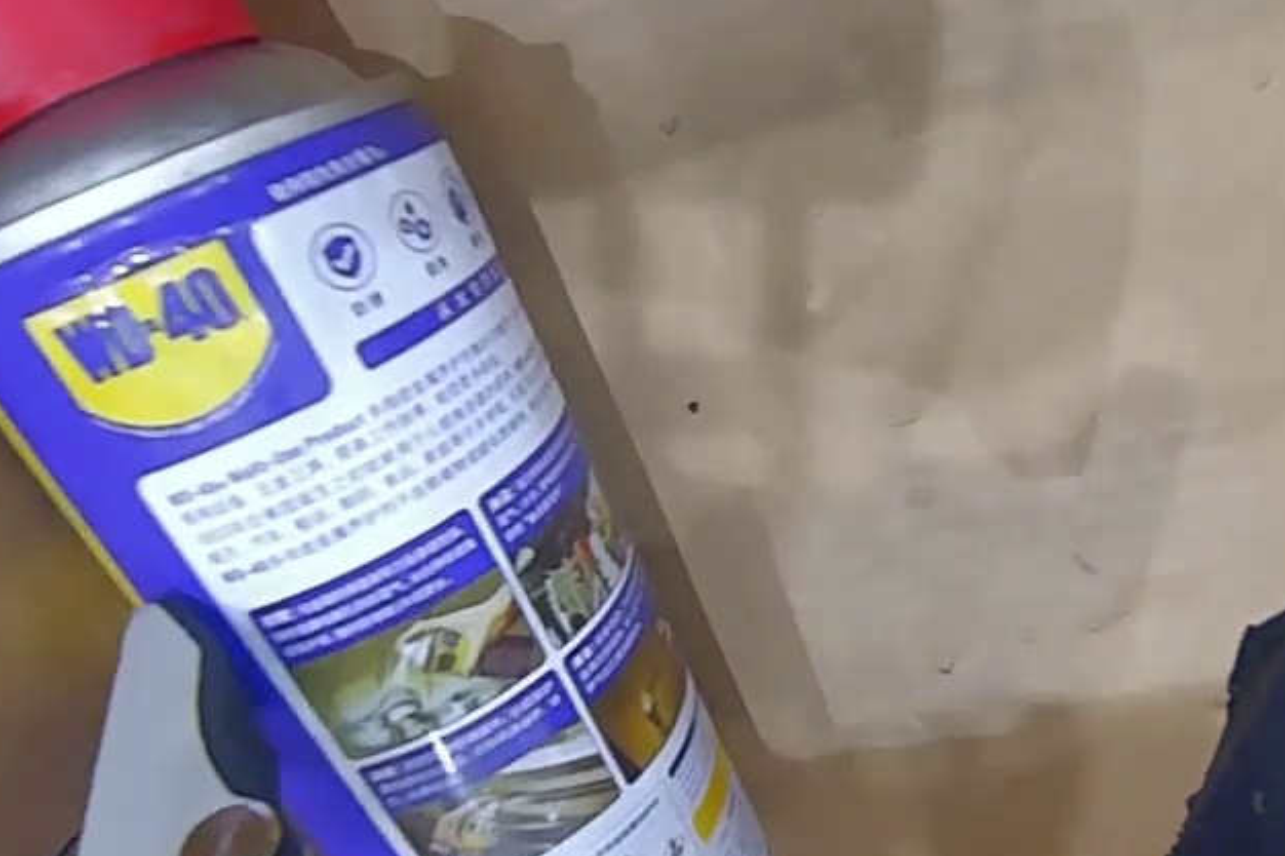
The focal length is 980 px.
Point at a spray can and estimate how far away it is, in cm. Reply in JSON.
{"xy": [218, 278], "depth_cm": 9.8}
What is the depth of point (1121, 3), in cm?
12.4
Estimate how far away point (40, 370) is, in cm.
9.9
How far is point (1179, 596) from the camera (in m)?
0.17
